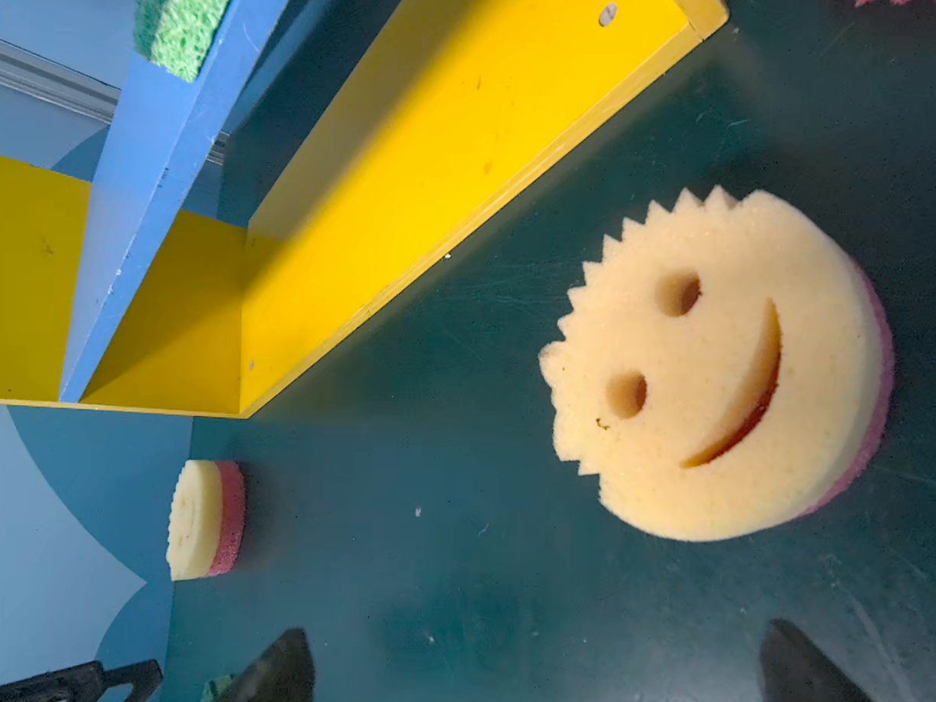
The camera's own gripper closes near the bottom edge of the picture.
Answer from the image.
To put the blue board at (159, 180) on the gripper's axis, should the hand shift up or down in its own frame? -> up
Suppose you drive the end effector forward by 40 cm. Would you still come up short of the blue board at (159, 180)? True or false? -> false
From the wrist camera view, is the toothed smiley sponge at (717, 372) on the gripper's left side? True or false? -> false
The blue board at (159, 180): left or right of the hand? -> left
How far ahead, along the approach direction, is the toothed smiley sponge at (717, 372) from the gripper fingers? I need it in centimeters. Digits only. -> 7.0
